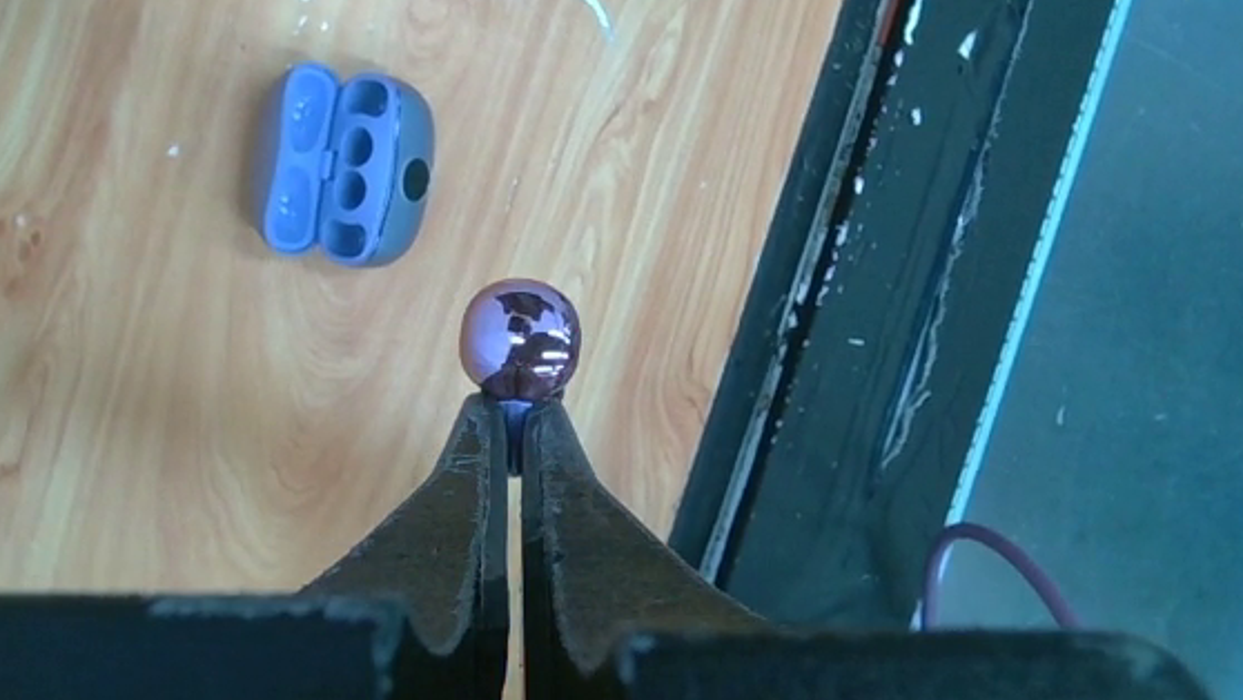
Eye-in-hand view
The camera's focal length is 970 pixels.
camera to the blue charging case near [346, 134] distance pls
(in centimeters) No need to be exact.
32 cm

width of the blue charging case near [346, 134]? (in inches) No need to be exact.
2 in

